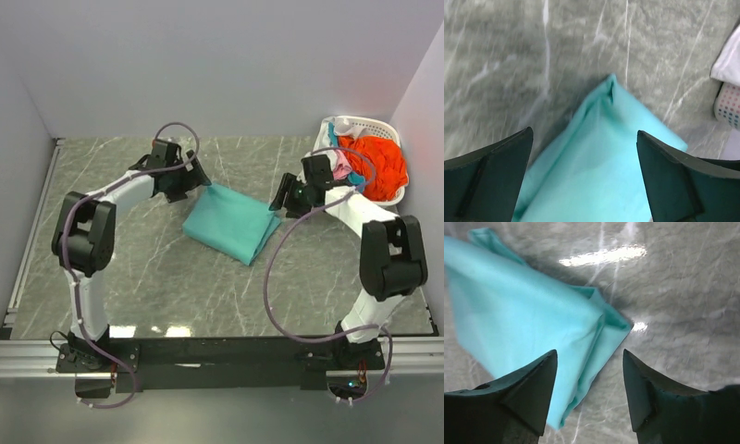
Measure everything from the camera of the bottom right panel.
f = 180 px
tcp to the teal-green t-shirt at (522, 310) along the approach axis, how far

~7.2cm

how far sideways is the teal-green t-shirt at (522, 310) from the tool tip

8.0cm left

